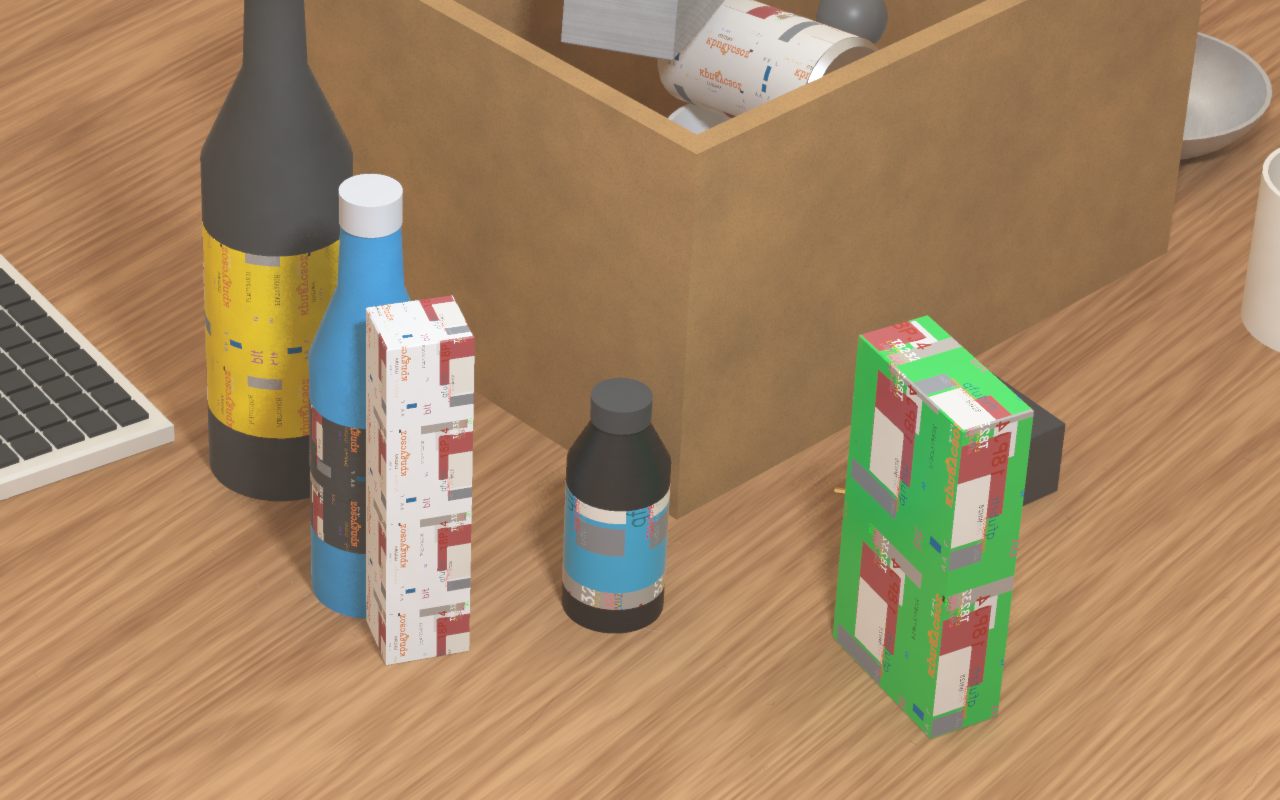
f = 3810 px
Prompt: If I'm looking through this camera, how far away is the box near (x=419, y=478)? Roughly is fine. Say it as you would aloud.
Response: One hundred eighty-one centimetres.

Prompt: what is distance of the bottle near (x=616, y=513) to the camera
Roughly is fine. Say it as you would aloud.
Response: One hundred eighty-five centimetres.

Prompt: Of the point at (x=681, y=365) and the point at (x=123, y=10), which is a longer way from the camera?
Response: The point at (x=123, y=10).

